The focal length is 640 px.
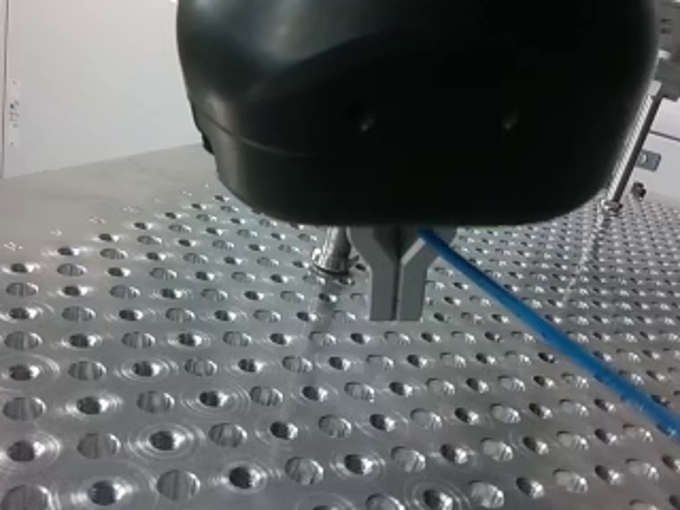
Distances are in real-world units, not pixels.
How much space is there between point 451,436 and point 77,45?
142.6 centimetres

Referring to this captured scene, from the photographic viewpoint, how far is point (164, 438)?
146 mm

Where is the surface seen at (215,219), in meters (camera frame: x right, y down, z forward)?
(-0.054, -0.015, 0.280)

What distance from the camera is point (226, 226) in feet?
0.910

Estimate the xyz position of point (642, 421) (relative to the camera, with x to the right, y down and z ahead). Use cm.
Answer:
(9.8, 5.4, 20.7)

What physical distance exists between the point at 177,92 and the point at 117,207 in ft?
3.705

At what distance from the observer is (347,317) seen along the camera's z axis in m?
0.226

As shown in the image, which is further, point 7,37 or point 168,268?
point 7,37

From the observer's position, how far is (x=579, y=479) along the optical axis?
170 millimetres

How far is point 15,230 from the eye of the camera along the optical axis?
0.738 feet

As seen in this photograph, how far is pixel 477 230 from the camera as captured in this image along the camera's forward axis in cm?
36.7

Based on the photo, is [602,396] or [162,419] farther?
[602,396]

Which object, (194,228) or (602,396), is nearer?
(602,396)

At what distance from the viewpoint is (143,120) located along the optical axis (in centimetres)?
137.2

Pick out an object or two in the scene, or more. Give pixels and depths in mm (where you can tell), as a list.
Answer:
- blue cable [572,351]
- small metal stud [336,258]: 258 mm
- perforated table [103,423]: 146 mm

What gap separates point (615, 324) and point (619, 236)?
0.174m

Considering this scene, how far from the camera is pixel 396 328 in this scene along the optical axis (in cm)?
22.6

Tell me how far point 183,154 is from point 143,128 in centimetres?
108.7
